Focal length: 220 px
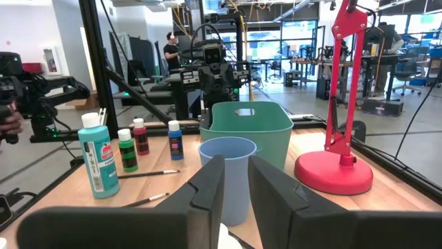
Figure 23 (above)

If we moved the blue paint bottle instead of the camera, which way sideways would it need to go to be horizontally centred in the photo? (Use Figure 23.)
right
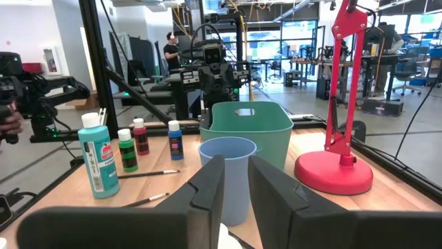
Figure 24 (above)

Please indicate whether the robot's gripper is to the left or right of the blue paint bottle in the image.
right
